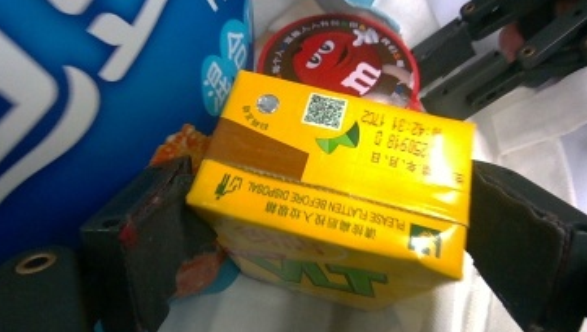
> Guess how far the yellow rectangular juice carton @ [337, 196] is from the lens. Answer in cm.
8.2
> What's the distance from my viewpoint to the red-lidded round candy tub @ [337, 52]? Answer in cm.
13.9
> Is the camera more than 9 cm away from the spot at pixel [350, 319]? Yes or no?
yes
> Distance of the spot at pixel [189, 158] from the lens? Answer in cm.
9.5
